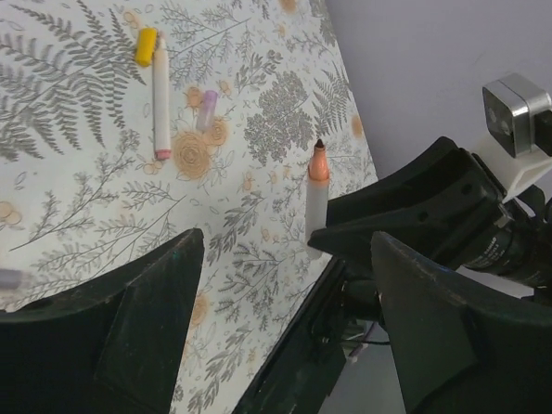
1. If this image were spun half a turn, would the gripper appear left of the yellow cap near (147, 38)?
yes
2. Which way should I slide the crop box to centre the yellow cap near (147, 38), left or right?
left
